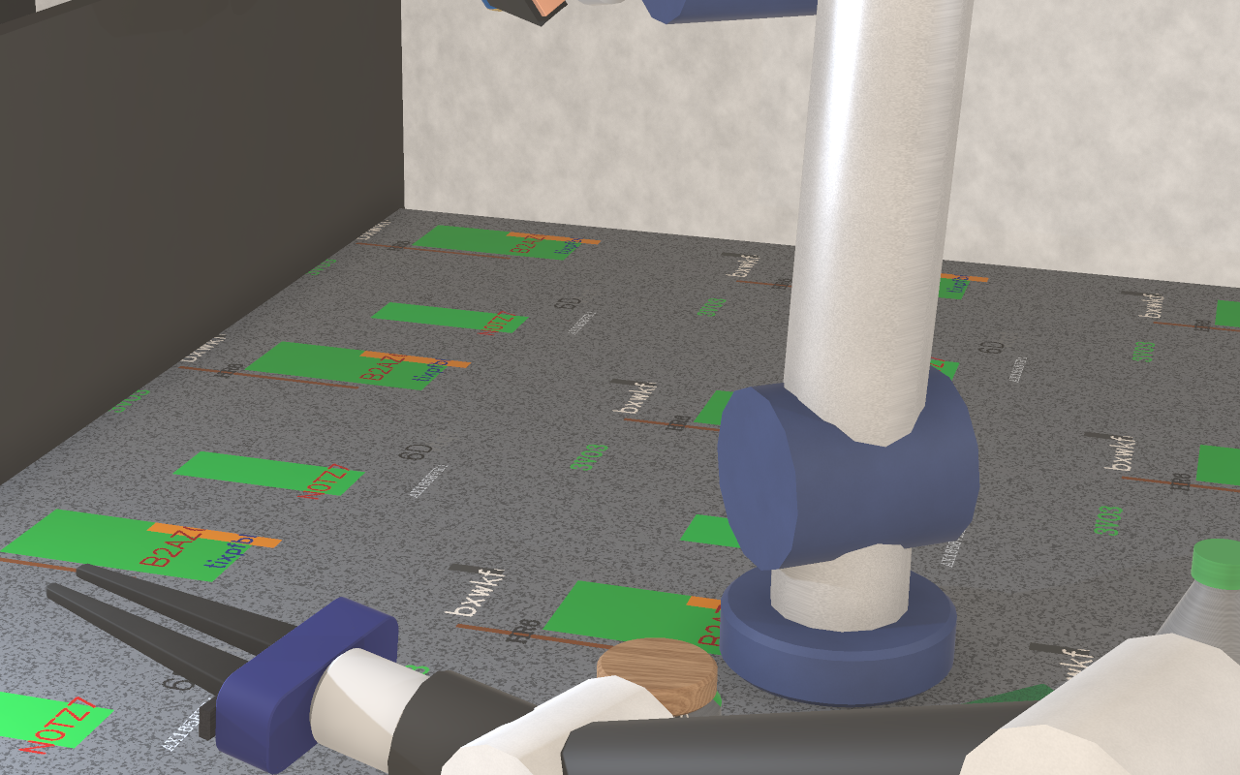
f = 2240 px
[request] Estimate depth: the spot at (956,460). Tell me briefly.
[reply] The depth is 4.1 feet.
[request] Work out how far the spot at (923,688) is from the camera's viewpoint. Tell me briefly.
[reply] About 4.2 feet.
[request] How much distance lies between the spot at (956,460) and the spot at (109,577), point to point? Tell me briefly.
[reply] approx 1.6 feet
[request] Is it the case that the spot at (1168,77) is closer to the camera than the spot at (770,450)? Write 1 for yes and 0 for no.
[reply] 0
[request] Camera distance of the spot at (753,622)? Tell me briefly.
[reply] Roughly 4.2 feet from the viewpoint.
